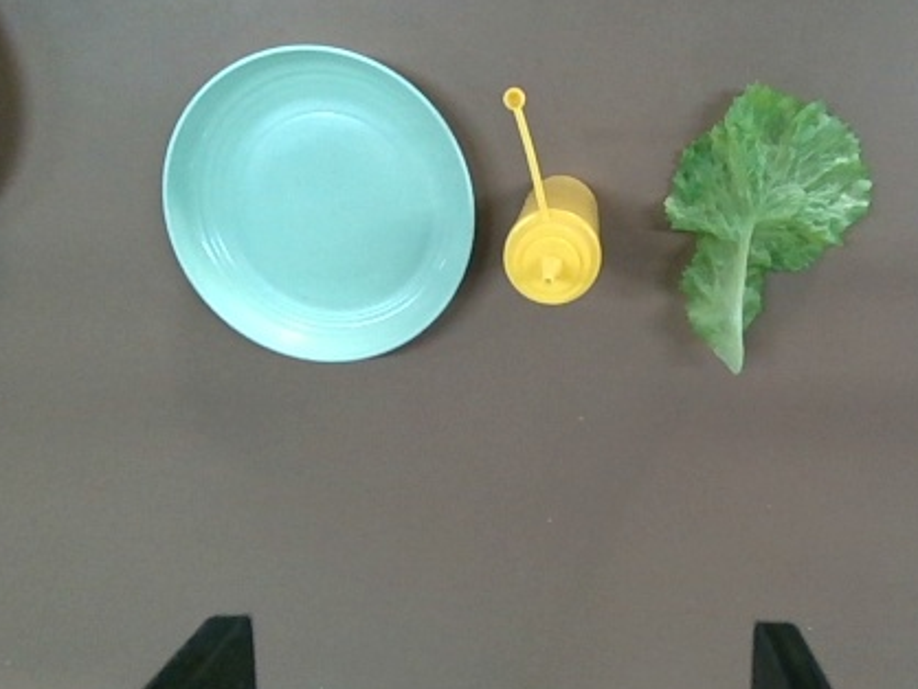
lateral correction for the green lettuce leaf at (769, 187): right by 13.9 centimetres
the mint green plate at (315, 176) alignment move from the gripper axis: left by 14.8 centimetres, up by 11.5 centimetres
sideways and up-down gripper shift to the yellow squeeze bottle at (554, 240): right by 0.7 centimetres, up by 7.5 centimetres
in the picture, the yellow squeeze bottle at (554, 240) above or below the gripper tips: above
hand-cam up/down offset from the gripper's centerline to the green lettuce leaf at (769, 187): up by 10.7 centimetres
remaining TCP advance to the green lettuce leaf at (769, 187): 37.2 centimetres
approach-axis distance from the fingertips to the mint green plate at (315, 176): 40.0 centimetres
